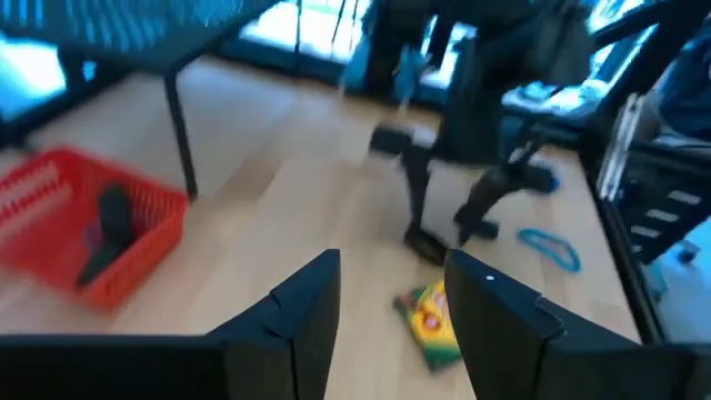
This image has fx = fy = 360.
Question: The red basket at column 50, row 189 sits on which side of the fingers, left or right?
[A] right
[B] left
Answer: B

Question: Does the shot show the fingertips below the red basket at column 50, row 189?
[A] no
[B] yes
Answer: B

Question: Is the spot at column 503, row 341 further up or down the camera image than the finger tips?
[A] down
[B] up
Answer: A

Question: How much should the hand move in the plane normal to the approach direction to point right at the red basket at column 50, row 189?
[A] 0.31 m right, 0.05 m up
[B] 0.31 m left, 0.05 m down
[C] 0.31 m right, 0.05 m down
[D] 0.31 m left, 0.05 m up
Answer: B

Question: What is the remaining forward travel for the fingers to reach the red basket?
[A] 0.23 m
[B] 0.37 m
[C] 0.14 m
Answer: A

